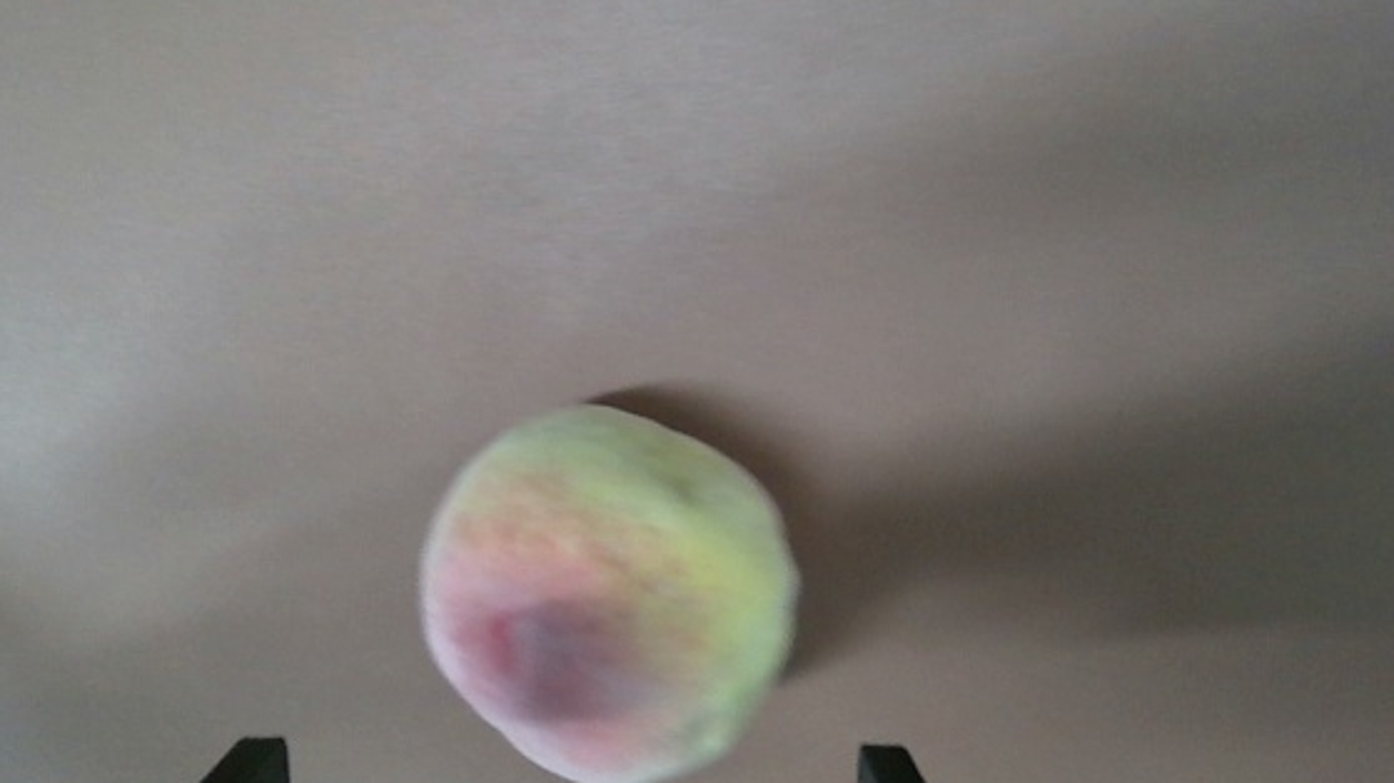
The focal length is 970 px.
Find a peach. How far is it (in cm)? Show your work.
Pixel: (607, 567)
Edges: (445, 501), (766, 688)
Apparent span = √((766 - 445)² + (688 - 501)²) = 371 px
Physical span ≈ 7.4 cm
Distance = focal length · physical span / apparent span = 970 · 7.4 / 371 = 19.3 cm
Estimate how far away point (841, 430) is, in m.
0.217
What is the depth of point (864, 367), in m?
0.211
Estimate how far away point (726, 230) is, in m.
0.212
